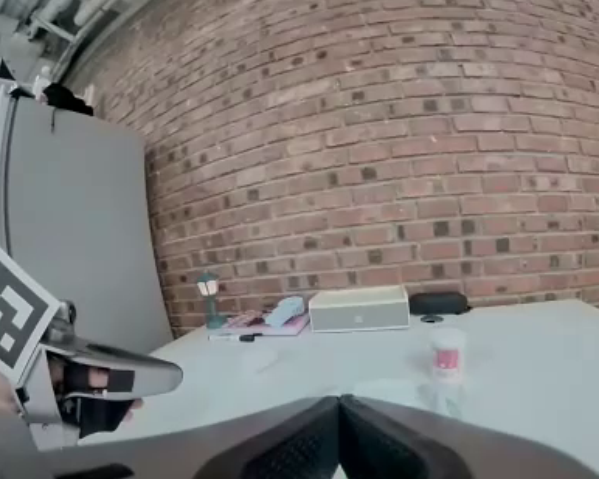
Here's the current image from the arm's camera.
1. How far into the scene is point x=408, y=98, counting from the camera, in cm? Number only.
59.6
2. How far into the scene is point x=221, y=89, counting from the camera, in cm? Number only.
81.3
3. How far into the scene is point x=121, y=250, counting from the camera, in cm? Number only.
73.4
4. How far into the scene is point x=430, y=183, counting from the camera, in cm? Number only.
57.9
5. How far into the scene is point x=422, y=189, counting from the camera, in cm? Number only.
58.7
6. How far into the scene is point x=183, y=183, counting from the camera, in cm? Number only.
87.2
